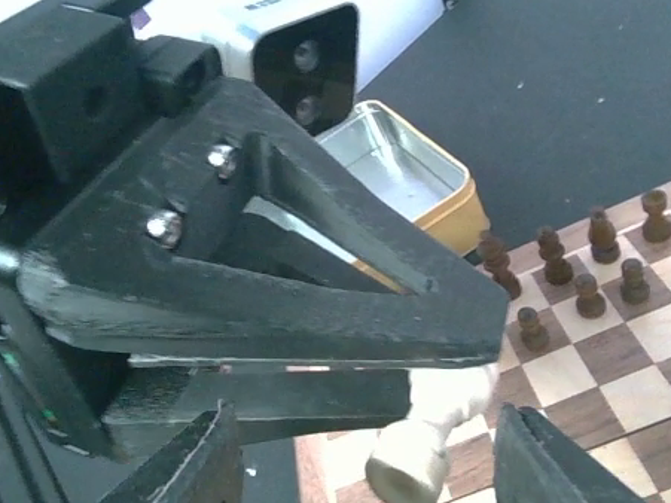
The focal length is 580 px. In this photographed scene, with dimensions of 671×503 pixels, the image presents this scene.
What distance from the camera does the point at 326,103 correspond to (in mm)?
182

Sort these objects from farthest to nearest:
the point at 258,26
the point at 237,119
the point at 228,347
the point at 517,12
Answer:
the point at 517,12 → the point at 258,26 → the point at 237,119 → the point at 228,347

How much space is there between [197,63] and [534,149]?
41.0 cm

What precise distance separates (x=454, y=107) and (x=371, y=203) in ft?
1.591

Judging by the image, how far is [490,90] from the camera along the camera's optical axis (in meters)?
0.569

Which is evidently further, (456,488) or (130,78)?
(456,488)

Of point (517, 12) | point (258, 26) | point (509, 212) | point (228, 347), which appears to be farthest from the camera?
point (517, 12)

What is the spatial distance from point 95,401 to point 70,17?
0.075 metres

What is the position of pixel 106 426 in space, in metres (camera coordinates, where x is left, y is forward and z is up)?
(0.048, 0.123, -0.036)

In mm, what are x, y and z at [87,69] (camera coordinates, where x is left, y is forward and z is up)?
(44, 104, 32)

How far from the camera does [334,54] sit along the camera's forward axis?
17.3 centimetres

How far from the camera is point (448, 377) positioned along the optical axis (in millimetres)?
107

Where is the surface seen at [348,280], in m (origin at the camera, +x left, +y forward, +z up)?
(-0.003, 0.143, -0.007)

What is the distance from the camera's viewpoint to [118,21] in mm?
109

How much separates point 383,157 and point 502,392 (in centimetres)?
29.8

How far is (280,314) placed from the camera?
0.324ft

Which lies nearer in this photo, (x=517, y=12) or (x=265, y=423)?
(x=265, y=423)

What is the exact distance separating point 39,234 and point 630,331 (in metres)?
0.304

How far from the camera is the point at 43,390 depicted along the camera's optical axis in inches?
4.75

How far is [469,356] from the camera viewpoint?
0.104m

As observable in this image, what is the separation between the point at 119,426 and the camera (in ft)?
0.397

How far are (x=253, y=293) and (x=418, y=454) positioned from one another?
3.8 centimetres

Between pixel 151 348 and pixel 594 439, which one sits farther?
pixel 594 439
